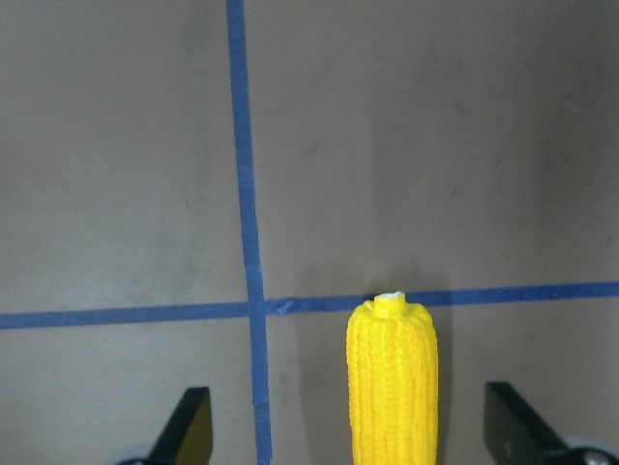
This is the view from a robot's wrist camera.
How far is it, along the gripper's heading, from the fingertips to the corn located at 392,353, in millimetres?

77

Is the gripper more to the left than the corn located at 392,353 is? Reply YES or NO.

YES

